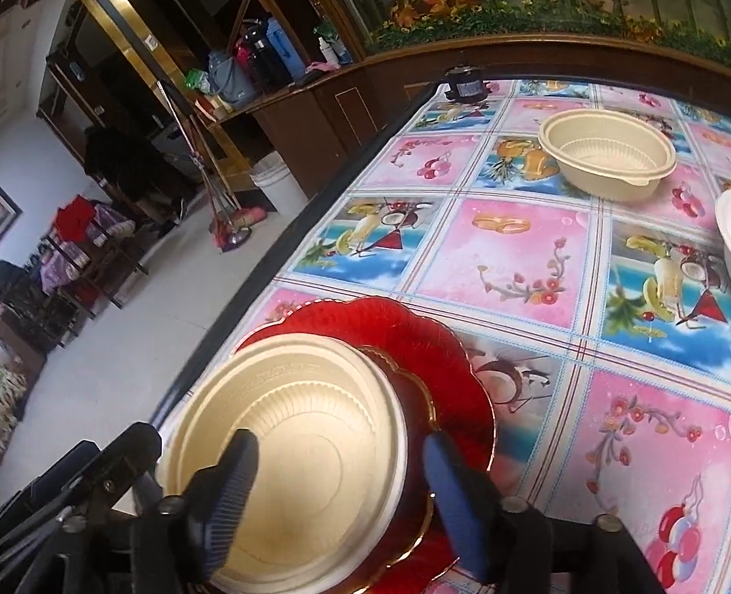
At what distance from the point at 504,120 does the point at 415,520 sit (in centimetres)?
49.1

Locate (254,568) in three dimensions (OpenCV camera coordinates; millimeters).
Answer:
(-54, 133, 130)

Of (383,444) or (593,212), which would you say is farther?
(593,212)

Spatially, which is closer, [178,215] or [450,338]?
[450,338]

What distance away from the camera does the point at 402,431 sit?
146 mm

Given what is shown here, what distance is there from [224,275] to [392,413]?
203.9 cm

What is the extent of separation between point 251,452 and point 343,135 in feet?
5.226

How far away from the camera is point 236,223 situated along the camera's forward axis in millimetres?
2225

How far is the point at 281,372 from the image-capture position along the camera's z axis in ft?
0.689

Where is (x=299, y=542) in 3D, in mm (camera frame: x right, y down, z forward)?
(-34, 132, 154)

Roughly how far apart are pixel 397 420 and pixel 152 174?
3.756m

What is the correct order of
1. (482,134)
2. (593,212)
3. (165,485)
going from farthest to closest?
(482,134), (593,212), (165,485)

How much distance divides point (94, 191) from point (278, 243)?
4.895 meters

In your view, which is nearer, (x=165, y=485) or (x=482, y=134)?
(x=165, y=485)

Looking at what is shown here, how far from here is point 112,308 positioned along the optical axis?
2601 millimetres

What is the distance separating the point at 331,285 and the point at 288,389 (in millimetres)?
133

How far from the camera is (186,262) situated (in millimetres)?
2385

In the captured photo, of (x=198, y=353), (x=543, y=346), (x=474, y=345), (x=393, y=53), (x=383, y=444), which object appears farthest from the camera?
(x=393, y=53)

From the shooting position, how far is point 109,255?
7.826ft

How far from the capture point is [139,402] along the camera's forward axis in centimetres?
156.6

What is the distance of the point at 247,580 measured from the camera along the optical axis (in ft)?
0.370

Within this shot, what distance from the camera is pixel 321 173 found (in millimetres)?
1717

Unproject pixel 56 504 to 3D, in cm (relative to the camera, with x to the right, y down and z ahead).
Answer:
(-9.0, 5.7, 5.8)
